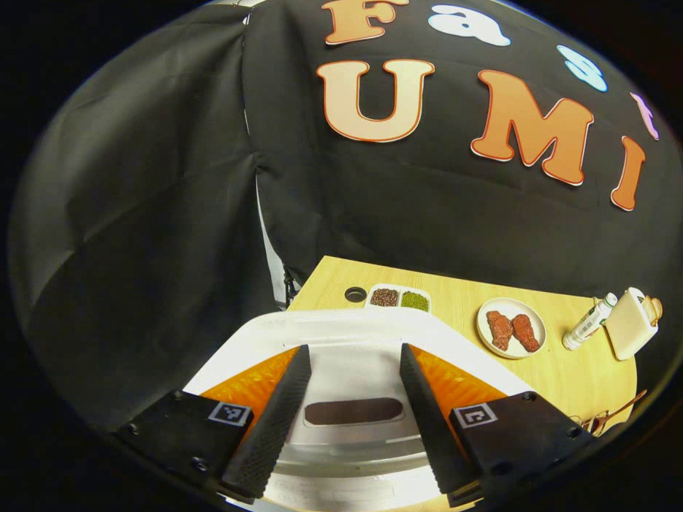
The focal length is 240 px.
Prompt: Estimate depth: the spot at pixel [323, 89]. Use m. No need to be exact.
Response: Around 0.53 m.

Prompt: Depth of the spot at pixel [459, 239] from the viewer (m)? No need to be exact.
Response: Looks like 0.65 m.

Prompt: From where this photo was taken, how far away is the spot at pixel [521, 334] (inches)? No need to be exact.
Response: Maybe 16 in.

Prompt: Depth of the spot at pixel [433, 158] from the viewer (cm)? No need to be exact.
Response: Maybe 54 cm.

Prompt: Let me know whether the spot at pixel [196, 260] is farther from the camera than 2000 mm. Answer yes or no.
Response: No.

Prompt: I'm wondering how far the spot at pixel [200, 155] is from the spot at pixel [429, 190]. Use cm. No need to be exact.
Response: roughly 70 cm

